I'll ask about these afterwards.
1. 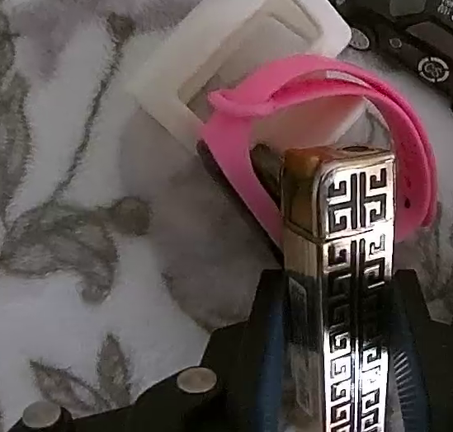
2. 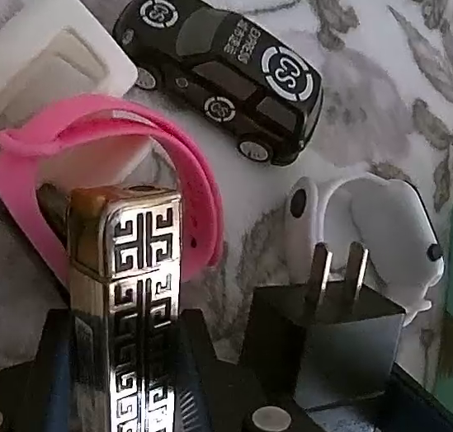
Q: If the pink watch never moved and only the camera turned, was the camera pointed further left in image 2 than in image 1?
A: No
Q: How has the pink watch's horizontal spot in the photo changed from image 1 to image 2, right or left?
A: Left
